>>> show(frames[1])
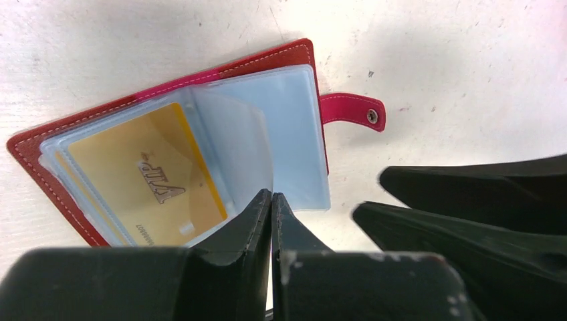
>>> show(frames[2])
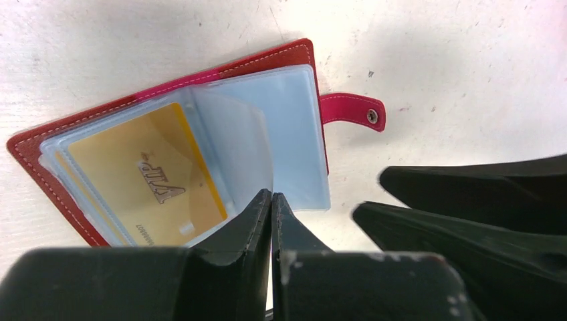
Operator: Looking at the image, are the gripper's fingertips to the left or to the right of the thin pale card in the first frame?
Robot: right
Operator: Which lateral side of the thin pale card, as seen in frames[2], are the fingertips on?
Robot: right
